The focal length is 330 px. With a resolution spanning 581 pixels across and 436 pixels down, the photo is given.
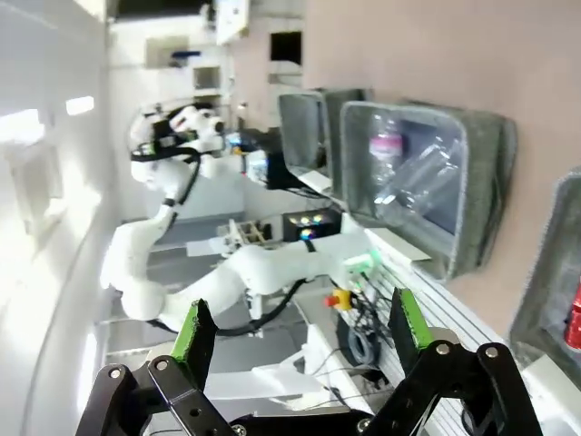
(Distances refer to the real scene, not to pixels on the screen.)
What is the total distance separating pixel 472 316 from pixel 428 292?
0.446 ft

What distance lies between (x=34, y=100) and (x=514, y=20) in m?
3.241

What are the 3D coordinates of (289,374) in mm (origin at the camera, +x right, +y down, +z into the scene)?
(-22, 569, 1162)

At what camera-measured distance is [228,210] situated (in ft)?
16.050

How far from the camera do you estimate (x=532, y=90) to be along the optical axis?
0.290 m

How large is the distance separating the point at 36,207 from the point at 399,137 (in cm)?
286.0

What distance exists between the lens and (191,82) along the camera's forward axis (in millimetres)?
4533

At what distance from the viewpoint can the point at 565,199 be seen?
220mm

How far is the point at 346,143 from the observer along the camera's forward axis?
0.544 meters

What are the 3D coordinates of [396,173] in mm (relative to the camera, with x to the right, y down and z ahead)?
(160, -81, 500)

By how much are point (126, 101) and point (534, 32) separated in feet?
17.047

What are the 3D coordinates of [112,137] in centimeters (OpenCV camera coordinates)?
(-282.9, -133.9, 445.3)

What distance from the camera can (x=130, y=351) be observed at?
3068mm

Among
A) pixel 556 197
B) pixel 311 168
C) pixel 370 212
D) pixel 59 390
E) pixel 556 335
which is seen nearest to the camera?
pixel 556 197

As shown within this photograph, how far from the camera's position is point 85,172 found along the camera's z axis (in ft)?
11.275

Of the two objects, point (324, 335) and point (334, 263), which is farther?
point (324, 335)

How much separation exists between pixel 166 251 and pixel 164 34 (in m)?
3.182

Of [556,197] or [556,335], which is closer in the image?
[556,197]

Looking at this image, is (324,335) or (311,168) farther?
(324,335)

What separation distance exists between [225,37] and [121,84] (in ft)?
10.887

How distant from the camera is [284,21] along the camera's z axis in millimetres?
2215

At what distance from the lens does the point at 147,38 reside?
400.8 centimetres

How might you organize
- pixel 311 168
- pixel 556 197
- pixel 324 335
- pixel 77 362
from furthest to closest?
pixel 77 362
pixel 324 335
pixel 311 168
pixel 556 197
